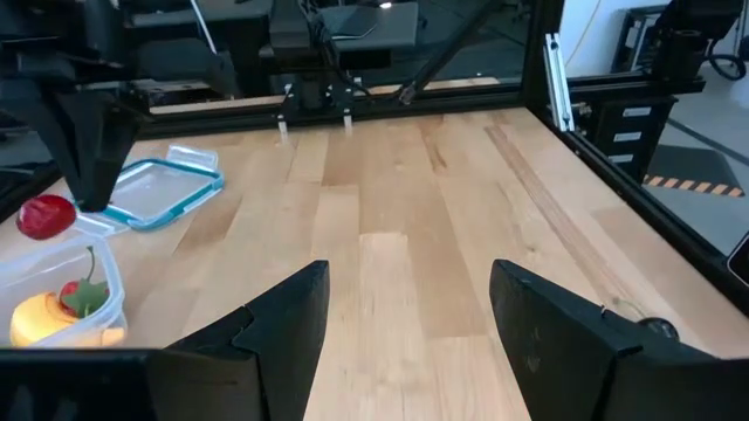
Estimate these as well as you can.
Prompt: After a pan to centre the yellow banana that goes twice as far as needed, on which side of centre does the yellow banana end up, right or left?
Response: right

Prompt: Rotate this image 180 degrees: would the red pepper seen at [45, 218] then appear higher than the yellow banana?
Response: no

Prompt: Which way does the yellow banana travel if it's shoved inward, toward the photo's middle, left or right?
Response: right

